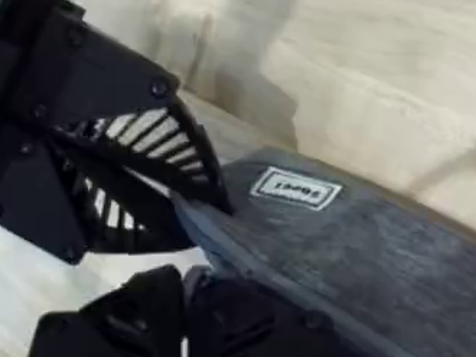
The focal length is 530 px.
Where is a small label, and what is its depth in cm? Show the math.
Position in the image: (297, 190)
Endpoints: (256, 179), (334, 198)
Apparent size = √((334 − 256)² + (198 − 179)²) = 80 px
Physical size ≈ 3.6 cm
Depth = focal length × physical size ÷ apparent size = 530 × 3.6 ÷ 80 = 23.9 cm
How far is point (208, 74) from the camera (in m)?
0.308
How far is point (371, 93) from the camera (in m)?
0.262
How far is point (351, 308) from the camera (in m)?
0.195
